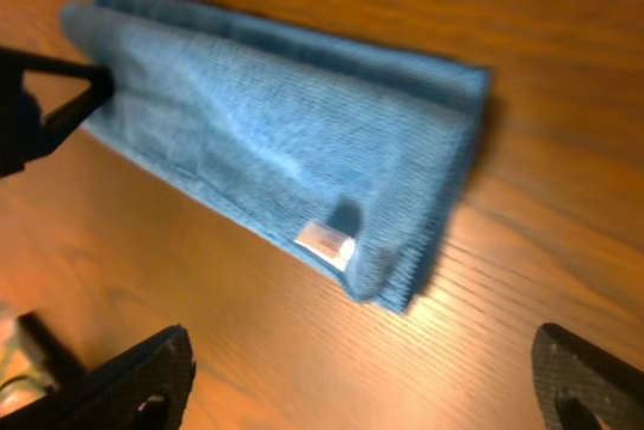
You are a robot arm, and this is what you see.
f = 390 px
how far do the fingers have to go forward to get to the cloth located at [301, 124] 4.2 in
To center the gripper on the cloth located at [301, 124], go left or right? left
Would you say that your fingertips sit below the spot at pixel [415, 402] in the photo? no
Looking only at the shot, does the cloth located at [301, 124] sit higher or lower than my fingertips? higher
